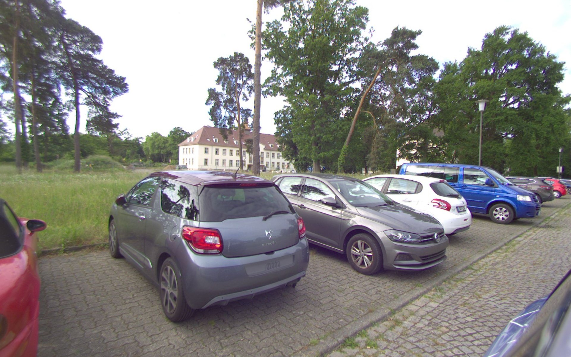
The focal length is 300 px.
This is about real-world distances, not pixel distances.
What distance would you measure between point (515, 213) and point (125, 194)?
37.3 ft

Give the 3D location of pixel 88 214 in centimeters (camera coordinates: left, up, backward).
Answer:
(437, -86, -669)

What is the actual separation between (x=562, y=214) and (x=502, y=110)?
44216 millimetres

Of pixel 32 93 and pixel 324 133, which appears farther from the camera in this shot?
pixel 324 133

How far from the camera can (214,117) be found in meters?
51.5

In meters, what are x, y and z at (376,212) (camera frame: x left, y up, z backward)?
(-1.48, -0.56, -4.62)

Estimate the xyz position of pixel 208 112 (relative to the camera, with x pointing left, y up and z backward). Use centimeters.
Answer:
(1264, 1038, -5109)

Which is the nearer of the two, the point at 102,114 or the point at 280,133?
the point at 102,114

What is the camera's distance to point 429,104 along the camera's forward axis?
48722 millimetres

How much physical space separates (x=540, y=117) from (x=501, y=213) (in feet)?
165

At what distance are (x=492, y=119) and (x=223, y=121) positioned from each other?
49591mm

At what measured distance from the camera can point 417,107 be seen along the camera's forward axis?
46761mm

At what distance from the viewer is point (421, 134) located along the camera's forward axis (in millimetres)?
47322

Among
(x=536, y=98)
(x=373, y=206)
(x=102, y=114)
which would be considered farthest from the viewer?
(x=536, y=98)

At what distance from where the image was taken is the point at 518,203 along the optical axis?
31.5ft

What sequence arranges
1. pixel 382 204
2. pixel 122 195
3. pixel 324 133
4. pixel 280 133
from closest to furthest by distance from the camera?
1. pixel 122 195
2. pixel 382 204
3. pixel 324 133
4. pixel 280 133

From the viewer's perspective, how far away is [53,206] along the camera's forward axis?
743 cm

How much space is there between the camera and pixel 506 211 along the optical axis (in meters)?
9.88

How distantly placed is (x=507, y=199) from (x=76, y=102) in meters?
42.4

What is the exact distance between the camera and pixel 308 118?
41960 millimetres

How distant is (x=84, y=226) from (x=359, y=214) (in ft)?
16.8

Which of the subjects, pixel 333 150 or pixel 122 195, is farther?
pixel 333 150

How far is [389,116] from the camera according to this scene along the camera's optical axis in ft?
127
